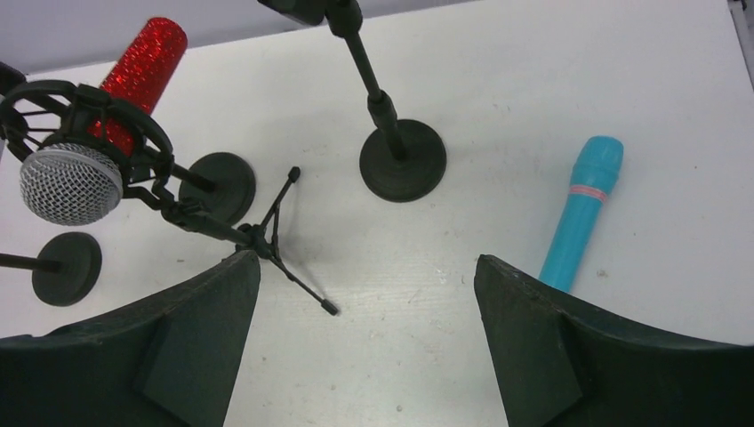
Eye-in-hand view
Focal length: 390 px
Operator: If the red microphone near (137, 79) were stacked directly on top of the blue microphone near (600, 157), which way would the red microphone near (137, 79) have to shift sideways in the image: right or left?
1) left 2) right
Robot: 2) right
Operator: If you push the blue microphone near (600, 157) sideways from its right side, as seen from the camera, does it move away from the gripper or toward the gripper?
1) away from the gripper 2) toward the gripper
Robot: 2) toward the gripper
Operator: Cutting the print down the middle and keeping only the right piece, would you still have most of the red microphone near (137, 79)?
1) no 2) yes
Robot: 1) no
